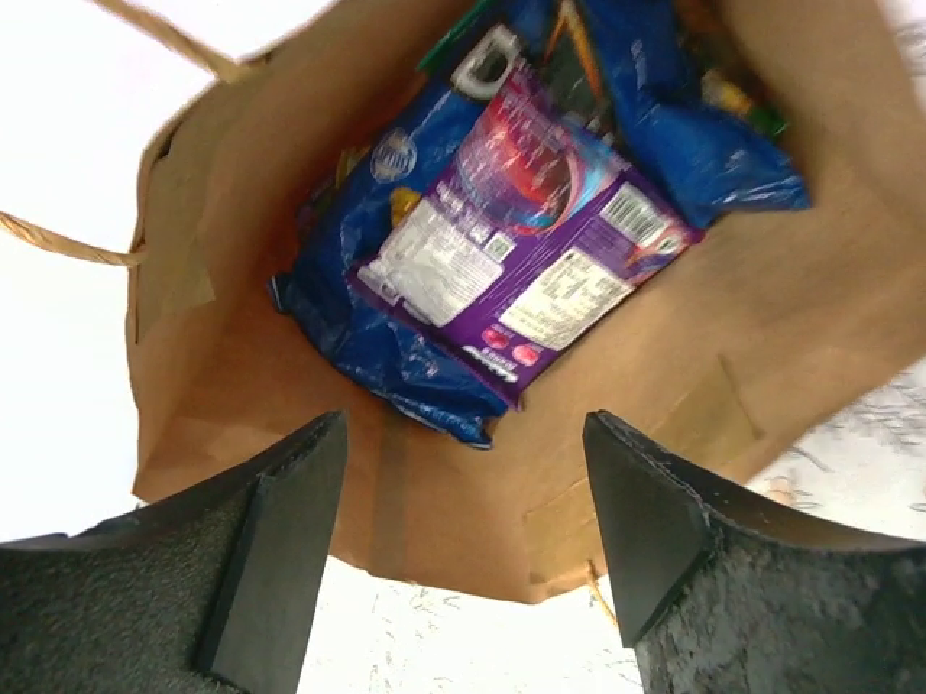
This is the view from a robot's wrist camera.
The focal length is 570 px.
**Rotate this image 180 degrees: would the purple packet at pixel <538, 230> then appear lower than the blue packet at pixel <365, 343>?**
yes

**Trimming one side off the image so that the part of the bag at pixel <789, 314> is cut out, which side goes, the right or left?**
right

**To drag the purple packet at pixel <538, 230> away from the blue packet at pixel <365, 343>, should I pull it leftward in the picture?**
no

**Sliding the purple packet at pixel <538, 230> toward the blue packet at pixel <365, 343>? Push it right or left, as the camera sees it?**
left

